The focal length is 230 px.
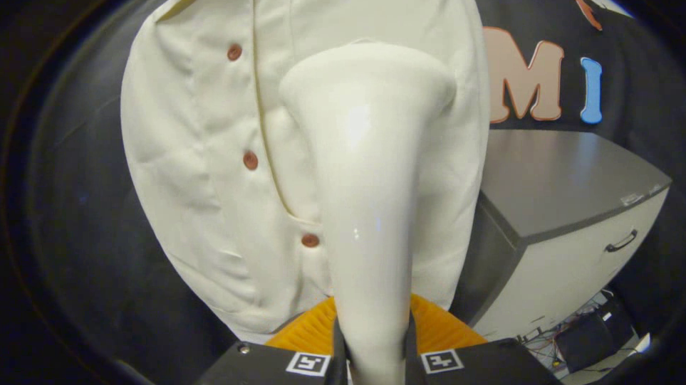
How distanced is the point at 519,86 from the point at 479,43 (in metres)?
0.492

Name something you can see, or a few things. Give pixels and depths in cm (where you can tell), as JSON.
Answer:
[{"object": "grey cabinet", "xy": [559, 184], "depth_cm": 18.3}, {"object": "dark handle", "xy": [622, 243]}, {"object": "cream short-sleeved shirt", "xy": [203, 149], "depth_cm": 17.2}, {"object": "black box", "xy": [588, 337]}, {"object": "glossy white garment steamer", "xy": [367, 184]}]

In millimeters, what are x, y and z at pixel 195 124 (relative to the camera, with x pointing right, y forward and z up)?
(-130, 164, 67)

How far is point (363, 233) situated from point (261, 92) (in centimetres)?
13.7

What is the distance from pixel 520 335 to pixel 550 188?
50.1 centimetres

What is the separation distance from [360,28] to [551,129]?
726mm

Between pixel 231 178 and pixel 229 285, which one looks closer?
pixel 231 178

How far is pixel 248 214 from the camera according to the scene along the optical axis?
18.8 centimetres

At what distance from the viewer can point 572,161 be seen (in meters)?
0.222

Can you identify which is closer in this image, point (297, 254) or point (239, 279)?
point (297, 254)

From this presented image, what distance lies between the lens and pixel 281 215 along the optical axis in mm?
183

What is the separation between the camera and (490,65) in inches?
15.86

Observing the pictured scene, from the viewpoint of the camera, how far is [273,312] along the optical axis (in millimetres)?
243

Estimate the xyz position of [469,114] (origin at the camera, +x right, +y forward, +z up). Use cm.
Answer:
(8.8, 14.1, 6.6)

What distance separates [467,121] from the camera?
0.471 ft

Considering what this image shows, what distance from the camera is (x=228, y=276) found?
23.1 centimetres

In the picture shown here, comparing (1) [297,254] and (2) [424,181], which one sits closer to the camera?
(2) [424,181]

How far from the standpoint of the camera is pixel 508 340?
0.054 meters
